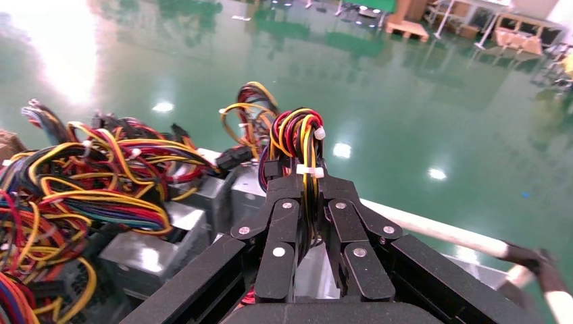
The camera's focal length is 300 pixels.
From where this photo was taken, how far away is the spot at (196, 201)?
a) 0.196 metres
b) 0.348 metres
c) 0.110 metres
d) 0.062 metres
b
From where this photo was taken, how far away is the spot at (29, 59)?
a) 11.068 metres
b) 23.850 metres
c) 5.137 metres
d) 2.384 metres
d
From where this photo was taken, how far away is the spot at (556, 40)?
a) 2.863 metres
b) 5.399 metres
b
